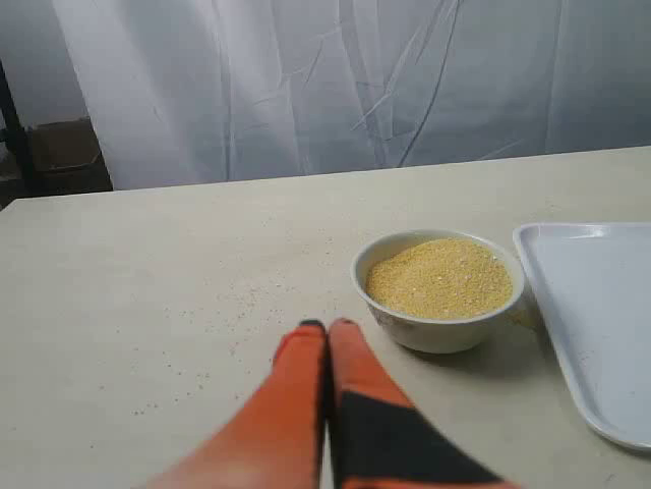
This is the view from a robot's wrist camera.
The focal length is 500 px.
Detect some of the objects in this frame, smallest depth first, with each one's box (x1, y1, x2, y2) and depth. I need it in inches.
1. white bowl: [351, 229, 525, 354], 13.4 in
2. yellow grain: [366, 238, 513, 320], 15.2 in
3. white tray: [514, 223, 651, 450], 17.1 in
4. translucent plastic sheet: [54, 0, 651, 188], 29.8 in

